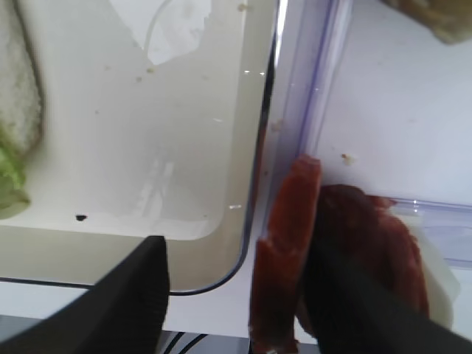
Looking down the gripper's axis, the fingertips are behind the long cream-white metal-rimmed tray seen at (151, 85) by 41 mm.
Lining up the fingers on the long cream-white metal-rimmed tray seen at (151, 85) means moving them 33 mm left and 52 mm up.
